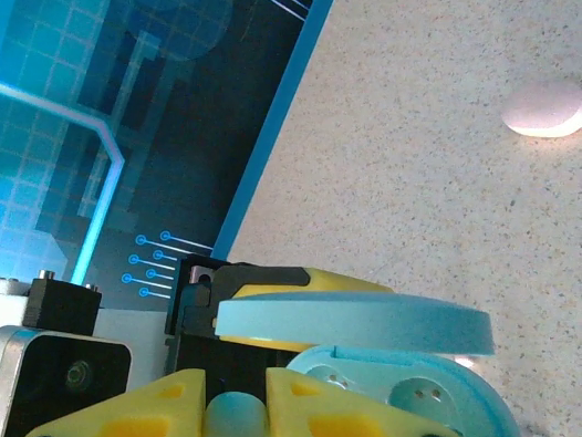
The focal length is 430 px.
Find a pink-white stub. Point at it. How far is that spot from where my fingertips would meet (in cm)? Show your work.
Where the fingertips would meet: at (236, 391), depth ≈ 9.3 cm
Pink-white stub: at (546, 108), depth ≈ 33.6 cm
Ahead = object depth − fingertip depth = 33.6 − 9.3 = 24.3 cm
Right of the fingertips ≈ 24.7 cm
Down from the fingertips ≈ -13.0 cm
Distance = √(ahead² + right² + down²) = √(24.3² + 24.7² + (-13.0)²) = 37.0 cm
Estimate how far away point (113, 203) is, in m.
0.70
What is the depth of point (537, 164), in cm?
35.5
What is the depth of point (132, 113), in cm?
67.4
